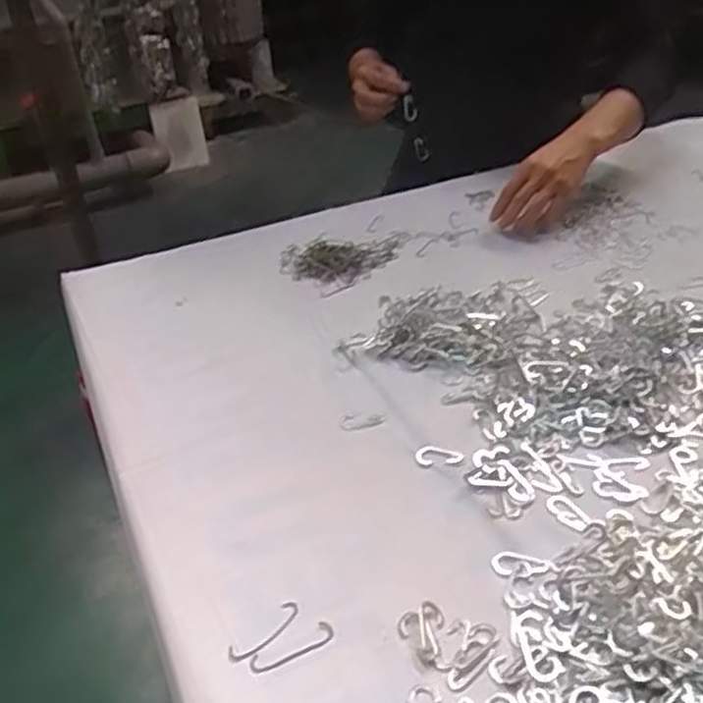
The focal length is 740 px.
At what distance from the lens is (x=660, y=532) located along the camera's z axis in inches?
20.06

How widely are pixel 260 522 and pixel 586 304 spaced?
0.434m

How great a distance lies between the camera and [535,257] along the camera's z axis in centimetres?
88.1

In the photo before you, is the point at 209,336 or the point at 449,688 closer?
the point at 449,688

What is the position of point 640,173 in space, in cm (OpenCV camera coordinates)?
(42.2, -26.0, 108.1)

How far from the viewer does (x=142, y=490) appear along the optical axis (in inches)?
23.35

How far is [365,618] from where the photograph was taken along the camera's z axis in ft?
1.544

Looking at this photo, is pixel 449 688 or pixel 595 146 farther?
pixel 595 146

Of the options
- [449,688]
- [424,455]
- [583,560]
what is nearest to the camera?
[449,688]

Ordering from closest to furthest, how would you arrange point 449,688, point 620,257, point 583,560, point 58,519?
1. point 449,688
2. point 583,560
3. point 620,257
4. point 58,519

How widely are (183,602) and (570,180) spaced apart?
69.5 centimetres

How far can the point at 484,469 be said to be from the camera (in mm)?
571

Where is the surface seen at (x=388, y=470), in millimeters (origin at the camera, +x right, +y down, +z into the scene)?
(29, 94, 585)

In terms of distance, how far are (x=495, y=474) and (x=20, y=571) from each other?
1370 millimetres

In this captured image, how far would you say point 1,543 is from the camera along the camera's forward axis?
164.4cm

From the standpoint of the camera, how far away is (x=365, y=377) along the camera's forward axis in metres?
0.703

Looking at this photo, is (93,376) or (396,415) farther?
(93,376)

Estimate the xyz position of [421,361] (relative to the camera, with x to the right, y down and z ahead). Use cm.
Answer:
(6.7, 1.0, 70.4)

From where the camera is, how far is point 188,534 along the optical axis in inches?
21.61

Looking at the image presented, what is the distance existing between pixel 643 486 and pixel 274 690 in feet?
1.006

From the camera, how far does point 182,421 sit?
0.657 metres

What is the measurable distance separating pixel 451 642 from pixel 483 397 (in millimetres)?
247

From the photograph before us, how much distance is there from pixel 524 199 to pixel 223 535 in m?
0.580
